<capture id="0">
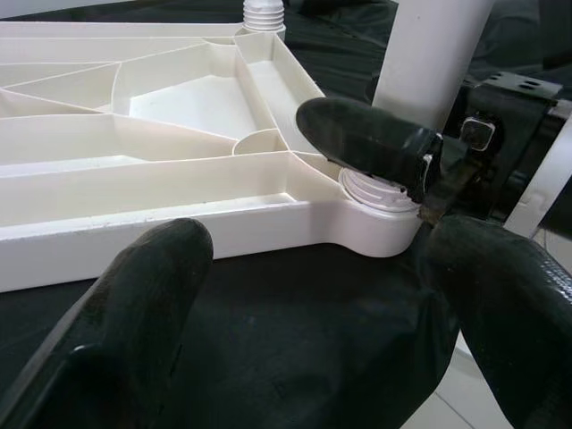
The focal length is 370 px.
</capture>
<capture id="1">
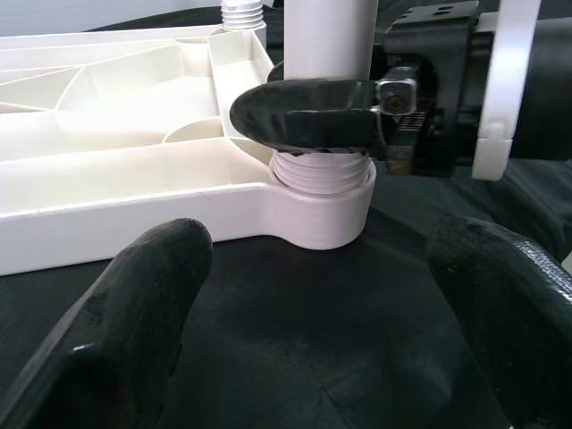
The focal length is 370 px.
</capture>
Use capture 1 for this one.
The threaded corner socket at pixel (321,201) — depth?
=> 0.145 m.
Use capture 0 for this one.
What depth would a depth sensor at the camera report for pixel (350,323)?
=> 0.155 m.
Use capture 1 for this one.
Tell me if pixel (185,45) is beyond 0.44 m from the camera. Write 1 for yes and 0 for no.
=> 0
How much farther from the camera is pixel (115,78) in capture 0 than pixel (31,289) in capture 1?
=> 0.120 m.
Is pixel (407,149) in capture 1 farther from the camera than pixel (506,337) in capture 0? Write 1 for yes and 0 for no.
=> 1
